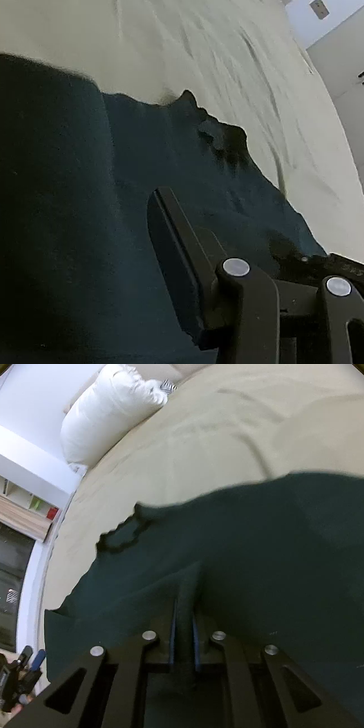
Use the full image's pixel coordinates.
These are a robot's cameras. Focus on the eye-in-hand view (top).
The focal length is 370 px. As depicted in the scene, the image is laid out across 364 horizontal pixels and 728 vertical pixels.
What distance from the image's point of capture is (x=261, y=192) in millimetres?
436

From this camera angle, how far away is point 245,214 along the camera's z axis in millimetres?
379

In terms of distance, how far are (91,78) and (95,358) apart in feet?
0.69

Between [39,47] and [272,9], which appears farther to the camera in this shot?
[272,9]

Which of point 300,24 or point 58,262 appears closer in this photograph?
point 58,262

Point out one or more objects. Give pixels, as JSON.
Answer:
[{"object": "dark green garment", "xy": [58, 213]}]

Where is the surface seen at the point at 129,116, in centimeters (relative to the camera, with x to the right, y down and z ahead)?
(-4.2, -5.3, 28.8)

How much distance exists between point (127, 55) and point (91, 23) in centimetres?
4.8

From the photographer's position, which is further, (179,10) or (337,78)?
(337,78)

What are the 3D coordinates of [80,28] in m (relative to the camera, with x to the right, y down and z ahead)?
(-0.087, -0.136, 0.294)

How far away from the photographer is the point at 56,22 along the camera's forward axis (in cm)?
26.9

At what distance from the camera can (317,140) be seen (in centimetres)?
89.4

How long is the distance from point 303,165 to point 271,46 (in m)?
0.47

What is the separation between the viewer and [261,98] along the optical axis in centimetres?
65.9

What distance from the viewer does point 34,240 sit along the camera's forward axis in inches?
6.19

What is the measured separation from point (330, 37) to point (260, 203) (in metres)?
2.43

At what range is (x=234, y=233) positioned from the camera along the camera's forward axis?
0.34 metres

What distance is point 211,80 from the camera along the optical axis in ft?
1.61
